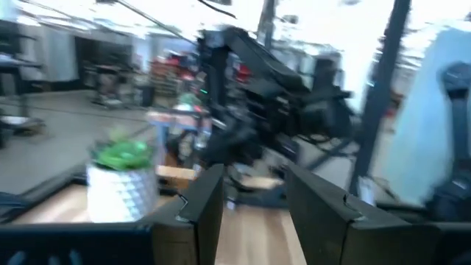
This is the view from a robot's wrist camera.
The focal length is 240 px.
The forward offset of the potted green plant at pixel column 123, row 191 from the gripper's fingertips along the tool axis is 29cm.
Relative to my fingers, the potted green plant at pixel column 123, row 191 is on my left.
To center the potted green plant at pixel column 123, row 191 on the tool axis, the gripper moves 23cm to the left and 20cm down.
